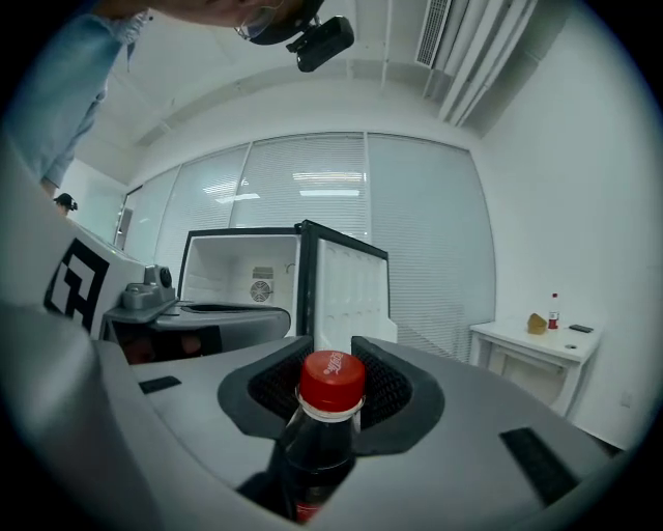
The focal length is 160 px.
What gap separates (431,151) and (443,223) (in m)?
0.725

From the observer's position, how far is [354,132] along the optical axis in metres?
1.207

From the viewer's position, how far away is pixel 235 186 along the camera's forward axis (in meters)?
1.203

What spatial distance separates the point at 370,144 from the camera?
1176 mm

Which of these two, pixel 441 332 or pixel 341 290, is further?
pixel 441 332

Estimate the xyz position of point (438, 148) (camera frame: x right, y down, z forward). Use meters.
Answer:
(1.016, -1.051, 1.133)

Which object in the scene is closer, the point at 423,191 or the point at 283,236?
the point at 283,236

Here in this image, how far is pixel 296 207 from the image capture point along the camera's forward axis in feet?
3.674

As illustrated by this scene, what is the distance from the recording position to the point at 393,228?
105.0 cm

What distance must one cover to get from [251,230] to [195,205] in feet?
4.776

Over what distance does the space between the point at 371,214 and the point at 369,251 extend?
63.2cm

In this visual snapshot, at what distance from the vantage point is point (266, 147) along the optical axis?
125.5 cm

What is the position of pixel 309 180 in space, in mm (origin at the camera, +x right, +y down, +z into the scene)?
(-176, -619, 1153)

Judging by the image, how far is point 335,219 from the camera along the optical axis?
3.559 feet

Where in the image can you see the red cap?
(333, 381)

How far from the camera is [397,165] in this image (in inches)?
44.28

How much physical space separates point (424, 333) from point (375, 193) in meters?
1.066
